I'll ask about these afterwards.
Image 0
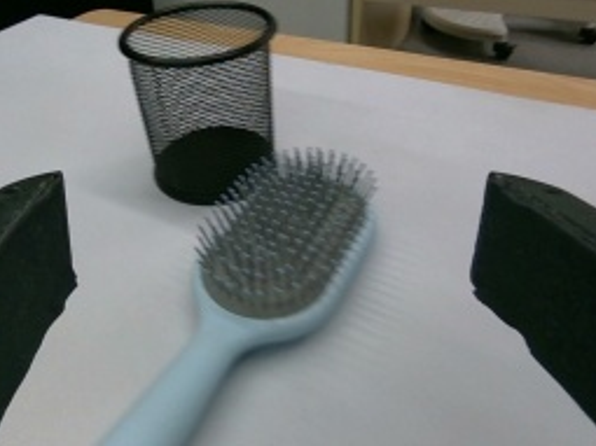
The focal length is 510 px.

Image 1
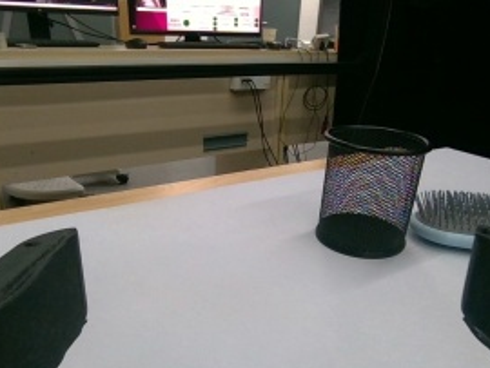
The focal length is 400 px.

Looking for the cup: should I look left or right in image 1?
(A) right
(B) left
(A)
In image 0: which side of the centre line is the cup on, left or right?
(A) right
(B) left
(B)
